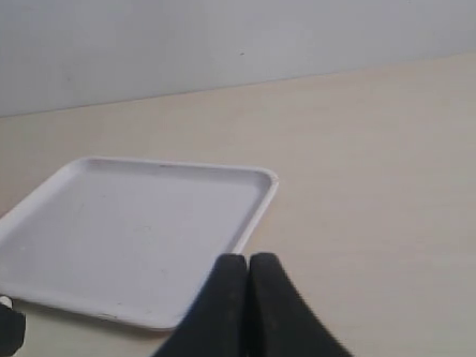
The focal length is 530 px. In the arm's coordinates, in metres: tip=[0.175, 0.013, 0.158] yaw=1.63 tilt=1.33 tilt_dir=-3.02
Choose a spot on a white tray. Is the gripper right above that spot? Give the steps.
White tray: at (117, 239)
Spot straight below the gripper: below the image
Error right in the image ≈ -0.158 m
Error up in the image ≈ 0.263 m
Image right, in the arm's axes = (cos(yaw), sin(yaw)) = (cos(1.63), sin(1.63)) = (-0.059, 0.998)
Image up, in the arm's axes = (-sin(yaw), cos(yaw)) = (-0.998, -0.059)
Move = error right × image right + error up × image up = -0.158 × (-0.059, 0.998) + 0.263 × (-0.998, -0.059) = (-0.253, -0.173) m
Goal = tip + move = (0.175, 0.013) + (-0.253, -0.173) = (-0.078, -0.160) m
Distance to move = √((-0.253)² + (-0.173)²) = 0.306 m
Lined up (within 0.02 m)? 0.306 ≥ 0.02, so no
